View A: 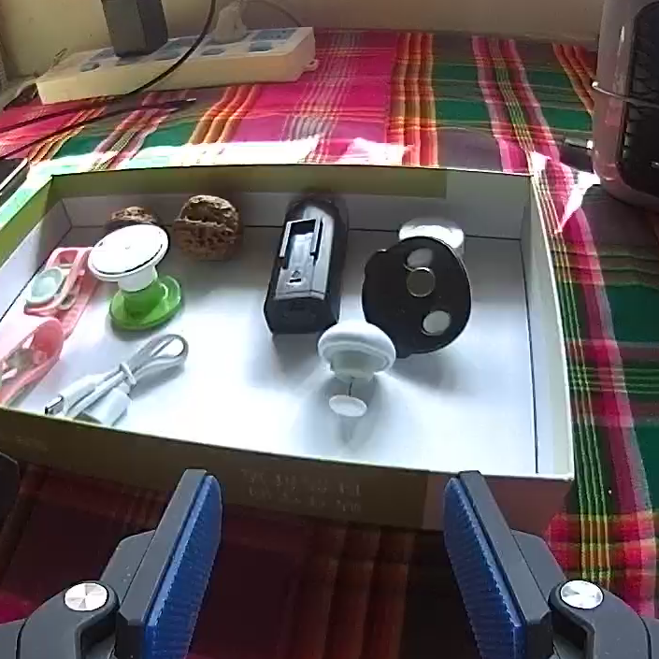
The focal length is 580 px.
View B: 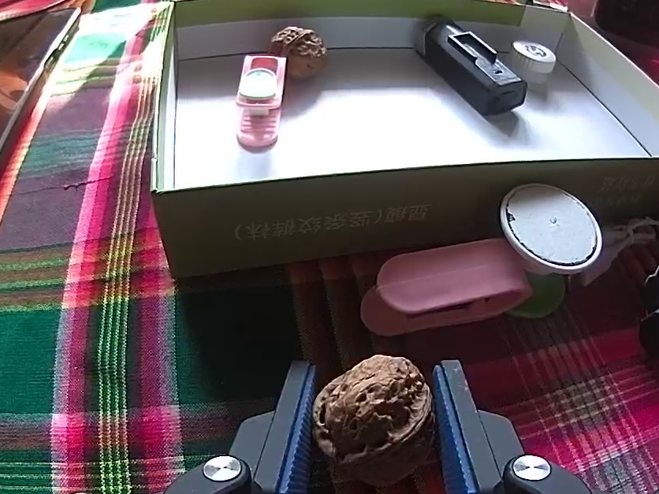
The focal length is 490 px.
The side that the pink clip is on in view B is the right.
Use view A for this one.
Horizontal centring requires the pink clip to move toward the right.
